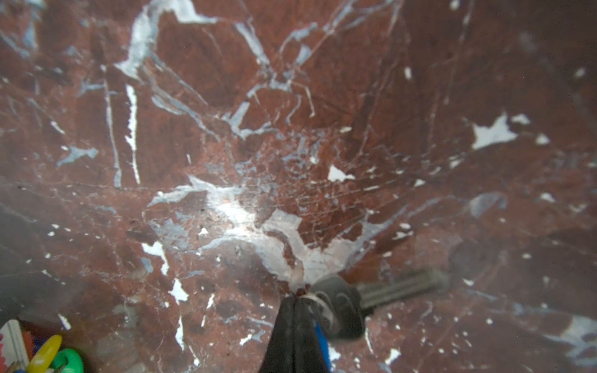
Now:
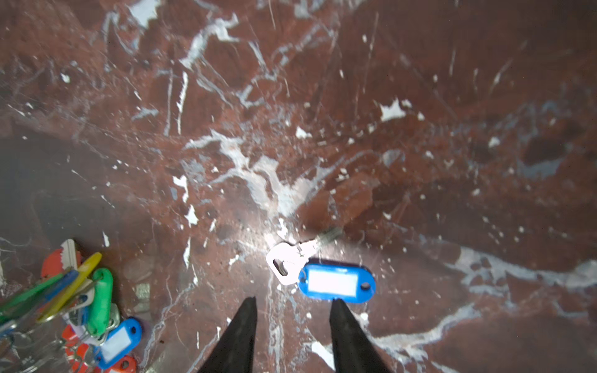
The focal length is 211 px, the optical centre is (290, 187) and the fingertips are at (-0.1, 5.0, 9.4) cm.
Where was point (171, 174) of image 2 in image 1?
[138, 240]
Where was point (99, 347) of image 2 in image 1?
out of view
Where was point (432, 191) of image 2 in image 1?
[542, 248]
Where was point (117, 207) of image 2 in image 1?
[68, 284]
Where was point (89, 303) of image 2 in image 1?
out of view
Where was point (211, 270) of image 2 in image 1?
[216, 351]
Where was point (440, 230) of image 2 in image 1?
[546, 297]
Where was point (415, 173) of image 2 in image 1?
[520, 225]
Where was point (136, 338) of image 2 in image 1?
out of view
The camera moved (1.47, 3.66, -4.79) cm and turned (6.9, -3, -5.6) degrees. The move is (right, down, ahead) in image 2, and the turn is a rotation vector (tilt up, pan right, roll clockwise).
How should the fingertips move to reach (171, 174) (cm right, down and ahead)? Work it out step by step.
Same point in image 1: (138, 240)
Lens distortion: small
Without the rotation = (138, 240) rotated by (-6.9, 3, 5.6) degrees = (144, 251)
Disparity in y = 251 - 174 = 77 px
Pixels from centre = 251 - 187 = 64 px
Depth = (focal length * move down - pixels from centre * move ahead) / disparity = (211 * 3.66 - 64 * (-4.79)) / 77 = (772.26 - (-306.56)) / 77 = 1078.82 / 77 = 14.0 cm
Right of the camera = (x - centre x) * depth / focal length = (171 - 290) * 14.0 / 211 = -7.9 cm
Down from the camera = (y - centre y) * depth / focal length = (174 - 187) * 14.0 / 211 = -0.9 cm
From the fingertips = (right, down, depth) - fingertips = (-7.9, -0.9, 14.0) - (-0.1, 5.0, 9.4) = (-7.8, -5.9, 4.6) cm
Between the fingers? no
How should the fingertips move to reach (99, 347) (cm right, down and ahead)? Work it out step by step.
Same point in image 1: out of view, so can't triangulate
Depth: about 17.5 cm
Right of the camera: about -16.0 cm
Down from the camera: about 12.4 cm
From the fingertips = (right, down, depth) - fingertips = (-16.0, 12.4, 17.5) - (-0.1, 5.0, 9.4) = (-15.9, 7.4, 8.1) cm
Between the fingers? no
